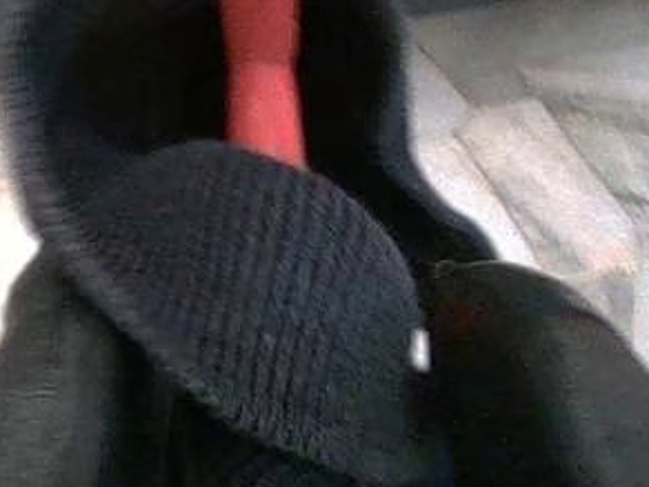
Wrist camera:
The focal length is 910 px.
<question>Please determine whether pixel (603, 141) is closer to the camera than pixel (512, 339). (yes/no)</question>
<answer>No</answer>
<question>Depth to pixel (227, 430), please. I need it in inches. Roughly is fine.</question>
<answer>3</answer>
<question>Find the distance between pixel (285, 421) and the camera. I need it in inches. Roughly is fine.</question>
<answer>3</answer>
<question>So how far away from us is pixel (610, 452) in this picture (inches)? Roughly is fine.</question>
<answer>3</answer>
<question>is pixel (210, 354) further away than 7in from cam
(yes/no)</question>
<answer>No</answer>
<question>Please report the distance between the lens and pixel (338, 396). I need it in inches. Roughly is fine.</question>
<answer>3</answer>
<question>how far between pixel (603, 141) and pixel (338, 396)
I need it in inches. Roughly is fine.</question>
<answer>47</answer>
